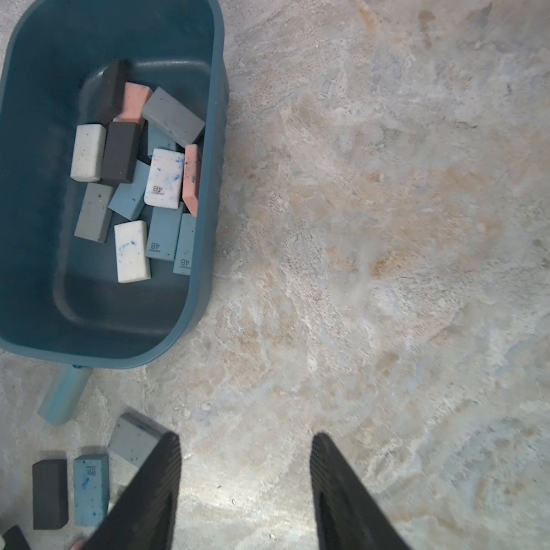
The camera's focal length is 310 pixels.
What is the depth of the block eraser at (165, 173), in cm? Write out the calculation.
Physical span ≈ 4.5 cm
Opposite edges: (160, 207), (170, 151)
Span in the image = √((170 - 160)² + (207 - 151)²) = 57 px
Distance = focal length × physical span / span in the image = 310 × 4.5 / 57 = 24.5 cm
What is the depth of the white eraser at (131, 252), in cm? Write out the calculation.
Physical span ≈ 4.5 cm
Opposite edges: (129, 222), (134, 282)
Span in the image = √((134 - 129)² + (282 - 222)²) = 60 px
Distance = focal length × physical span / span in the image = 310 × 4.5 / 60 = 23.2 cm
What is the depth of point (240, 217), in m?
0.245
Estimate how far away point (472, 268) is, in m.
0.211
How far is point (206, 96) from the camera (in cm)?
25.6
